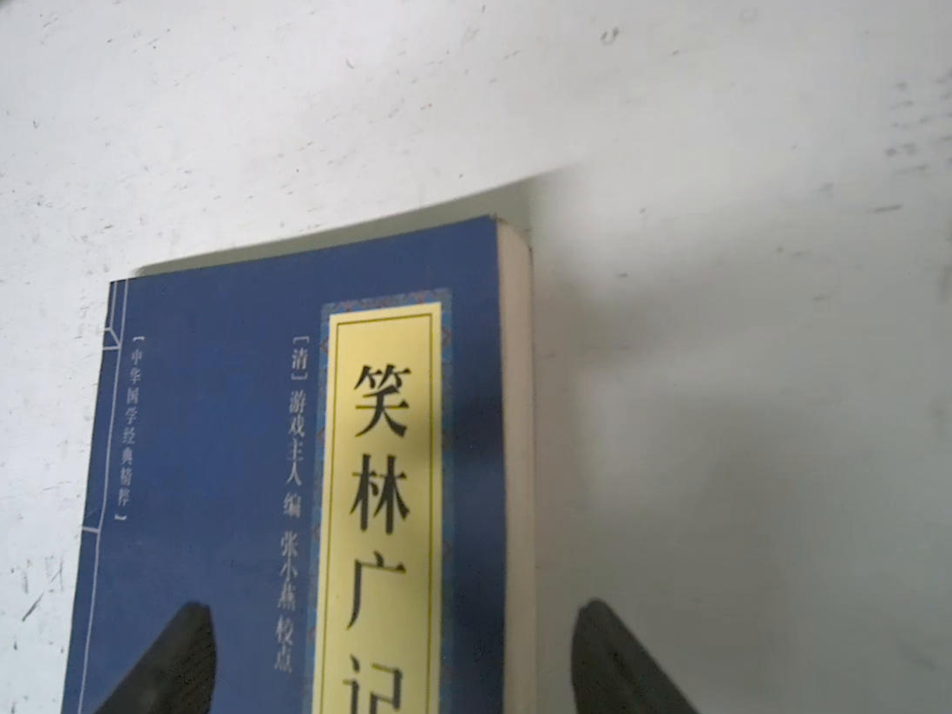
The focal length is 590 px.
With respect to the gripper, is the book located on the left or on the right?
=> left
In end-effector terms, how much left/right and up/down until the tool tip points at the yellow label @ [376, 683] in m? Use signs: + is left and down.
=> +0.002, +0.030
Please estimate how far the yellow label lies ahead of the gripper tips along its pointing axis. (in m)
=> 0.010
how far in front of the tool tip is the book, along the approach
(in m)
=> 0.045
